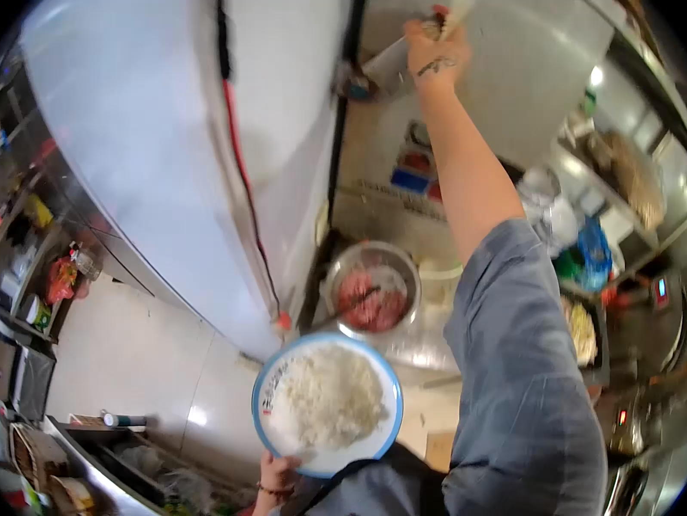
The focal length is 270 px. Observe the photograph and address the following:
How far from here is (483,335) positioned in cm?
18.7

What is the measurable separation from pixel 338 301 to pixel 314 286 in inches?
7.31

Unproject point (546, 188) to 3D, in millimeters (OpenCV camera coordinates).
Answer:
(623, -223, 617)

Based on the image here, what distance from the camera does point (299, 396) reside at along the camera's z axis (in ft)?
1.226

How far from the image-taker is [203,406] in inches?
50.05

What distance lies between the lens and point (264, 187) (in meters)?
0.246

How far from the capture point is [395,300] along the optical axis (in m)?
0.691

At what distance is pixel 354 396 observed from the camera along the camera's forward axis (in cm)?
37.6

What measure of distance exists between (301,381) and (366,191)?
16.71 inches

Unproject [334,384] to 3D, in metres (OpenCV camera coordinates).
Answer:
(-0.013, 0.191, 0.369)

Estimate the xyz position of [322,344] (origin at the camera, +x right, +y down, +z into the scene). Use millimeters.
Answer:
(-37, 150, 442)

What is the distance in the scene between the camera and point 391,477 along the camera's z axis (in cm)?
21.1

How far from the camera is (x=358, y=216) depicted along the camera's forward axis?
27.17 inches

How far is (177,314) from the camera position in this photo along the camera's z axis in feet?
4.842
